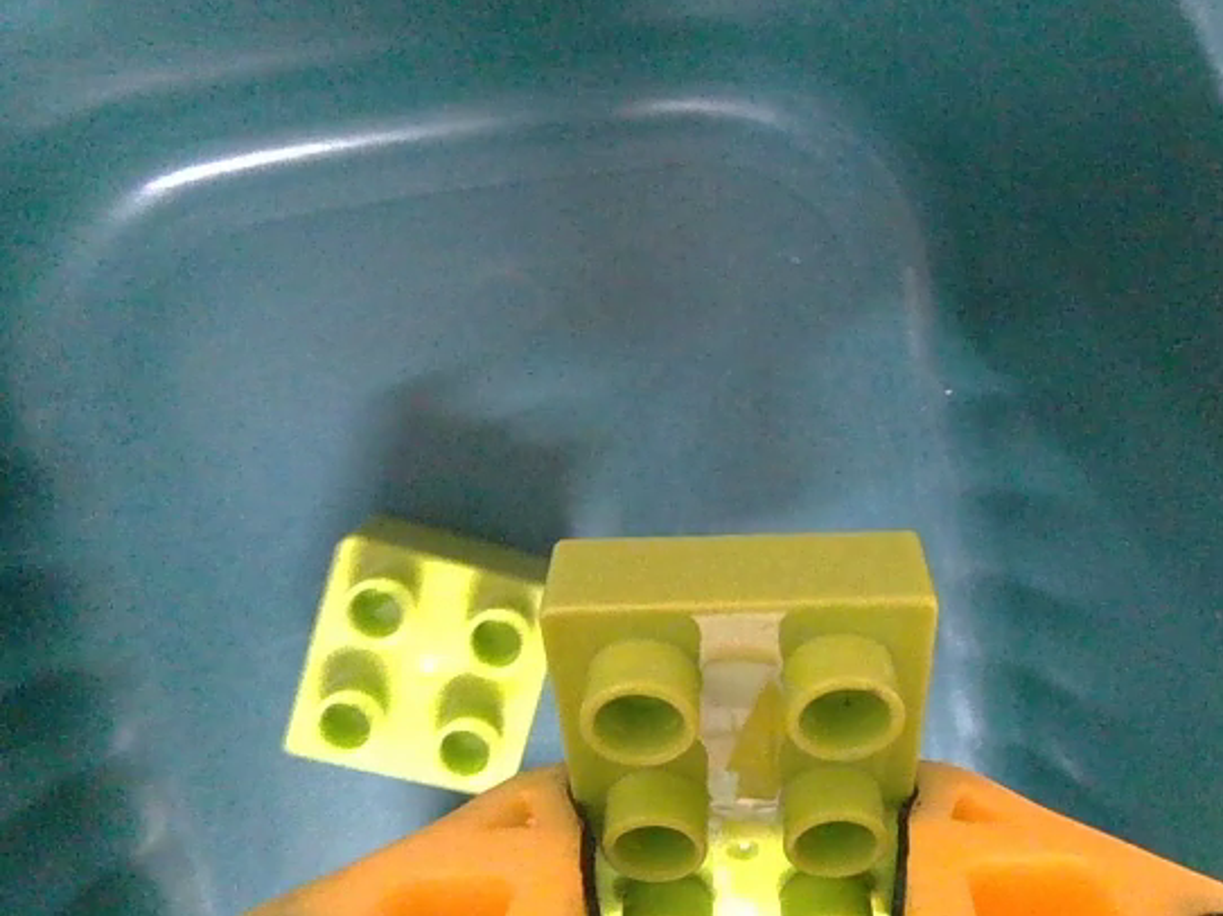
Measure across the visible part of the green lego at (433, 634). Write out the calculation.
True size ~ 3.4 cm
Edges: (397, 776), (458, 538)
Size in pixels = sqrt((458 - 397)**2 + (776 - 538)**2) = 246 px
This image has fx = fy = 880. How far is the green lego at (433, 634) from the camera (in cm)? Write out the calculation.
Depth = focal length * true size / size in pixels = 880 * 3.4 / 246 = 12.2 cm
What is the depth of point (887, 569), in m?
0.075
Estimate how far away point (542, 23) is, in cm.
10.8
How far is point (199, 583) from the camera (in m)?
0.132
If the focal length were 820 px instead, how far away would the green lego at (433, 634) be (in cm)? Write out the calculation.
Depth = focal length * true size / size in pixels = 820 * 3.4 / 246 = 11.3 cm
